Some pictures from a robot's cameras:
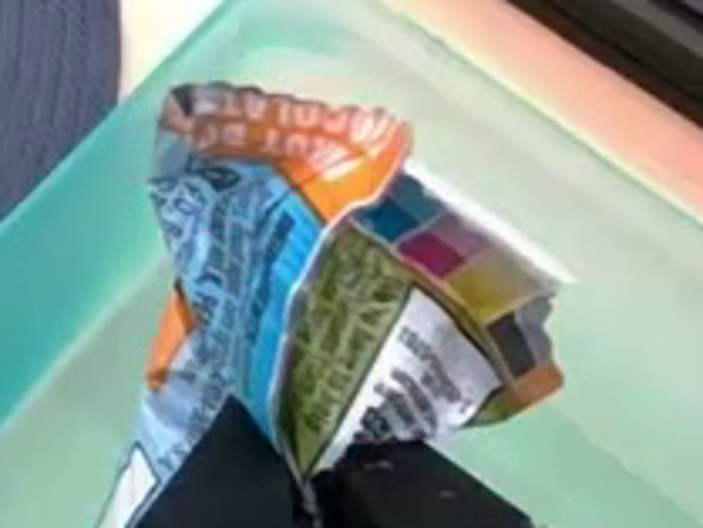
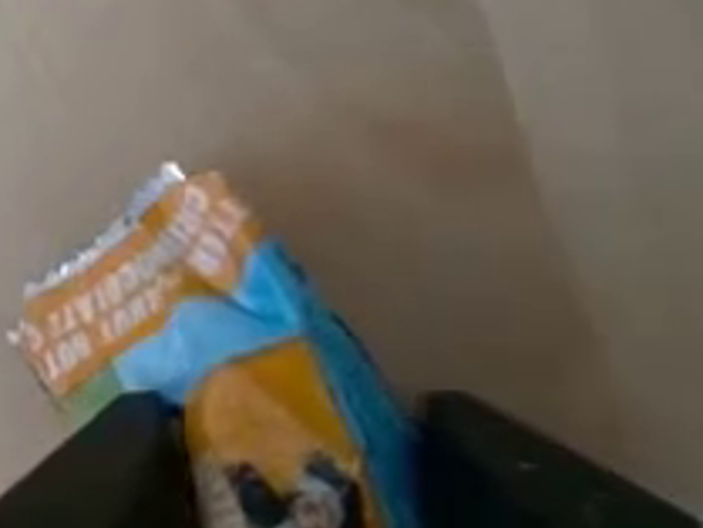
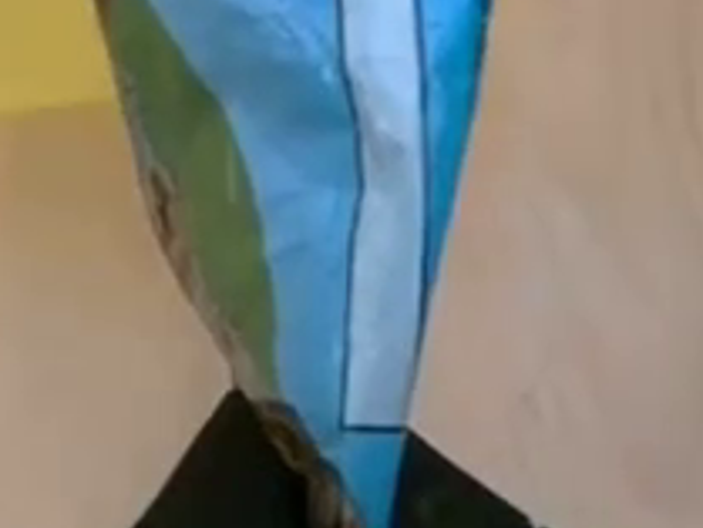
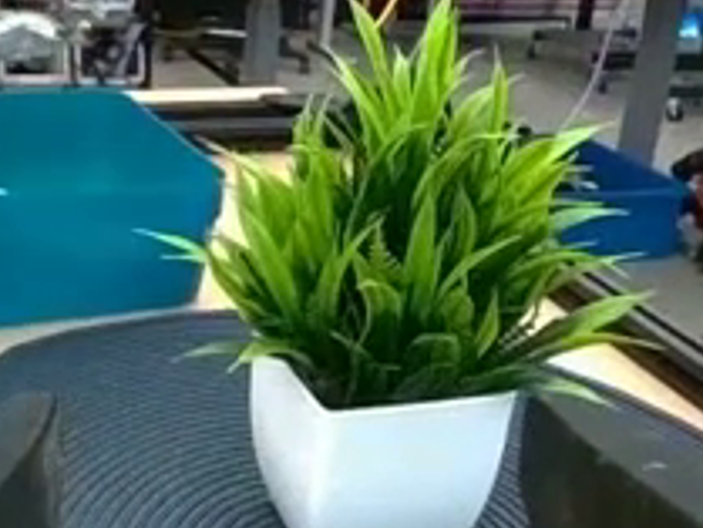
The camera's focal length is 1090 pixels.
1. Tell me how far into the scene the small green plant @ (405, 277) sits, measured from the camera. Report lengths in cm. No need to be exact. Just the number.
32
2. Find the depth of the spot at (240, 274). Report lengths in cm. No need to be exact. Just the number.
33
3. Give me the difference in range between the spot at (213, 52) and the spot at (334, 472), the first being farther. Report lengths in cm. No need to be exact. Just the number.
282
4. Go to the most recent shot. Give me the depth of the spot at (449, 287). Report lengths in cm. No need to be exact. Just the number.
32
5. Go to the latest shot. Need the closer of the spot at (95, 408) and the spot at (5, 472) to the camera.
spot at (5, 472)
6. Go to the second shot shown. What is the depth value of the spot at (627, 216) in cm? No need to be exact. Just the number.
9
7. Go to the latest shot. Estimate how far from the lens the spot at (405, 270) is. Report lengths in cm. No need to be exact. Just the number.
32
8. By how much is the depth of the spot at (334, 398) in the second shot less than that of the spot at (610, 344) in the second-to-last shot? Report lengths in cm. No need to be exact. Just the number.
10
